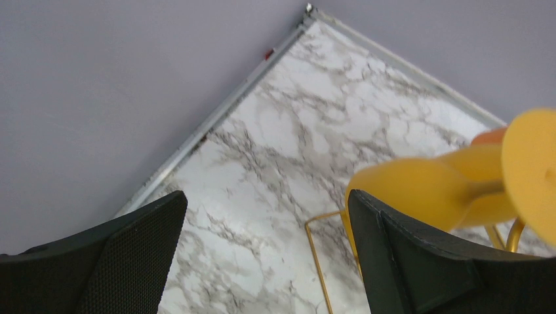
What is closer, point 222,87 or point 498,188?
point 498,188

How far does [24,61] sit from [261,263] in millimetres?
359

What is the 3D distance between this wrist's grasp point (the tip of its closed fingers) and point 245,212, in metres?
0.317

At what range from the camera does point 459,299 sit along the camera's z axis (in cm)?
6.0

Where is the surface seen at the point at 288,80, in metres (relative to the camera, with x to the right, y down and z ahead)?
(0.016, -0.158, 0.559)

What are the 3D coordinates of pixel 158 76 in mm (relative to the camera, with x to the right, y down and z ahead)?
(-152, -106, 353)

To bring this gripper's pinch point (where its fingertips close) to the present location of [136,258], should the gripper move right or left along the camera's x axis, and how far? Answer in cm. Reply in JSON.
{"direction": "left", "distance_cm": 4.2}

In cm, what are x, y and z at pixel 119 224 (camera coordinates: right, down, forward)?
(-5.4, 2.1, 9.4)

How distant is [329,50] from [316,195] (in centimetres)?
31.9

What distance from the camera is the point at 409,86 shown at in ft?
1.964

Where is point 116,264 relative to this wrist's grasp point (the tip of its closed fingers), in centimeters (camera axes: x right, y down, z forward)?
(-4.2, 1.3, -6.4)

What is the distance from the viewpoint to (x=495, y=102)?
1.913 ft

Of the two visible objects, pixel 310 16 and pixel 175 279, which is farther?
pixel 310 16

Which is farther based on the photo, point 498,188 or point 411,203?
point 411,203

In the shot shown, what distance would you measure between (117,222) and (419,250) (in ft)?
0.315

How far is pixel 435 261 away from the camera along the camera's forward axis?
68mm

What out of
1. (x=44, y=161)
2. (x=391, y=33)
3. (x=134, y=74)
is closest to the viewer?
(x=44, y=161)

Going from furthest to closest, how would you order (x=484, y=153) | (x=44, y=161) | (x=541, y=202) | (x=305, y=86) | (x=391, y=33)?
1. (x=391, y=33)
2. (x=305, y=86)
3. (x=44, y=161)
4. (x=484, y=153)
5. (x=541, y=202)

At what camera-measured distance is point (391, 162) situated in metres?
0.255

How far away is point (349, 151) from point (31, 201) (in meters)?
0.454

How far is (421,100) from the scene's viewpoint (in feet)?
1.936

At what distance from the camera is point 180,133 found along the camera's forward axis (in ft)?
1.597

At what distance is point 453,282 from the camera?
0.202 feet

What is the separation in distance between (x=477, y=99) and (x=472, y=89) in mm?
28

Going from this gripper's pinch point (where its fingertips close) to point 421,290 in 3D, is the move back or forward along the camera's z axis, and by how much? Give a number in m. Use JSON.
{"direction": "back", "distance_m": 0.073}

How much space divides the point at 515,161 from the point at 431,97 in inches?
20.39

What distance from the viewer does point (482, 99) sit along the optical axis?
0.597m
